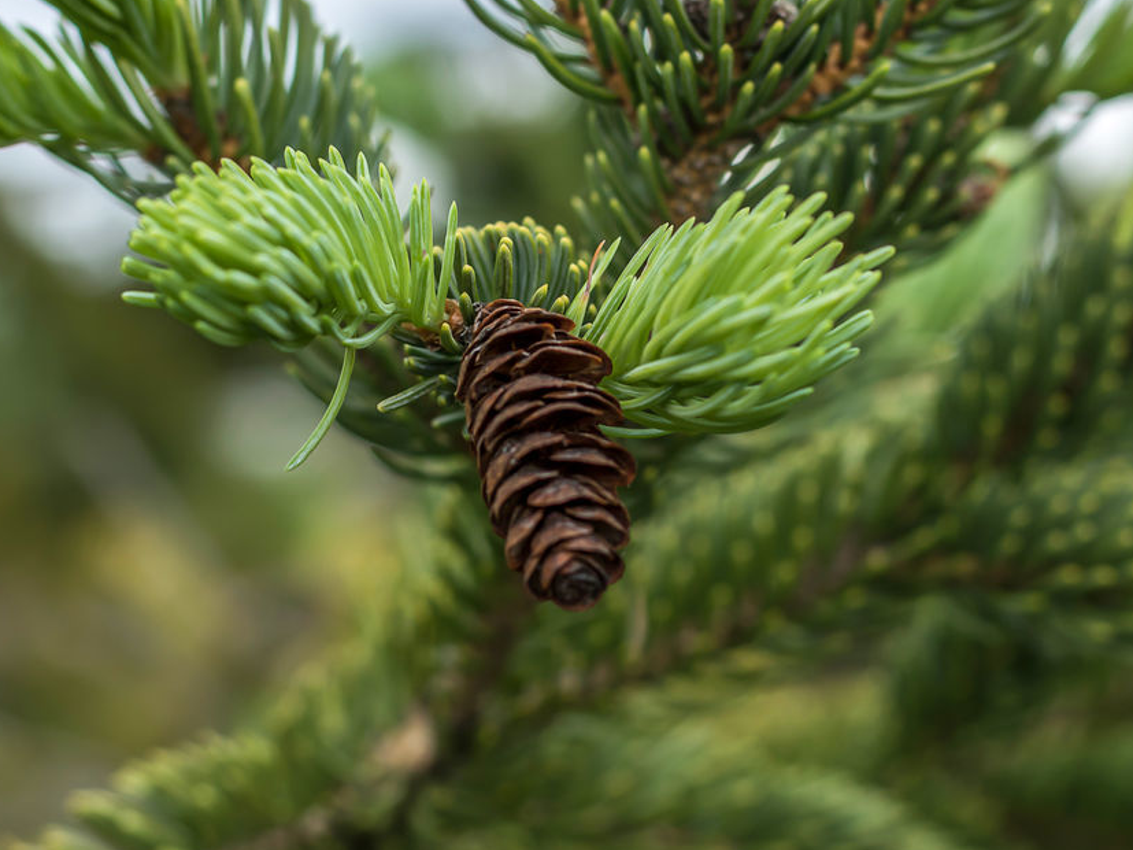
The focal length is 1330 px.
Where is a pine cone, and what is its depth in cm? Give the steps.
Location: (547, 450)
Edges: (507, 299), (585, 608)
Size in pixels = sqrt((585 - 507)^2 + (608 - 299)^2) = 319 px
True size ≈ 4.5 cm
Depth = focal length * true size / size in pixels = 1330 * 4.5 / 319 = 18.8 cm
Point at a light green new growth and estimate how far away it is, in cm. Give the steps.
Location: (291, 252)
Edges: (133, 246), (452, 263)
Size in pixels = sqrt((452 - 133)^2 + (263 - 246)^2) = 319 px
True size ≈ 4.3 cm
Depth = focal length * true size / size in pixels = 1330 * 4.3 / 319 = 17.9 cm
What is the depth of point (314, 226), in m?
0.183
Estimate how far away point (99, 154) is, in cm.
25.7
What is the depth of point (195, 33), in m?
0.248
